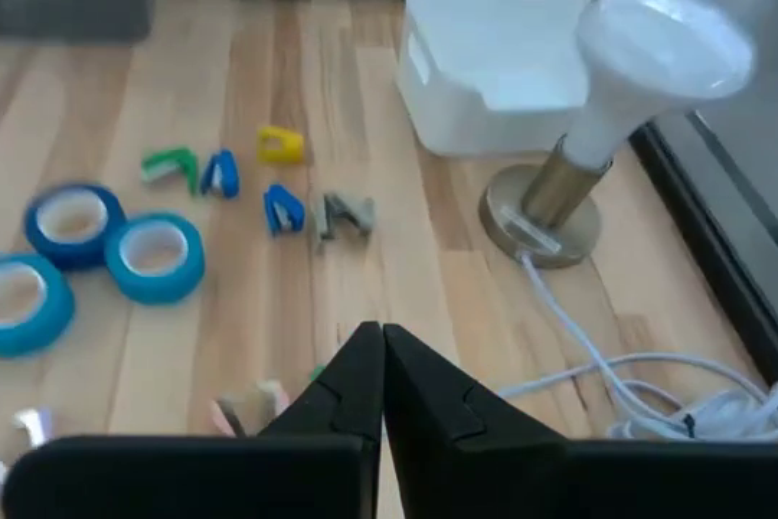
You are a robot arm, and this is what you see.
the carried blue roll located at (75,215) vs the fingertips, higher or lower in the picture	higher
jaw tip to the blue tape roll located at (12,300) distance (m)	0.272
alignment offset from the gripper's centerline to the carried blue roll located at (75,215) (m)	0.191 to the left / 0.027 down
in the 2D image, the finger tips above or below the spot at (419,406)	above
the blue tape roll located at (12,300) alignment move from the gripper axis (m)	0.209 to the left / 0.066 down
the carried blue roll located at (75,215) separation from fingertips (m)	0.289
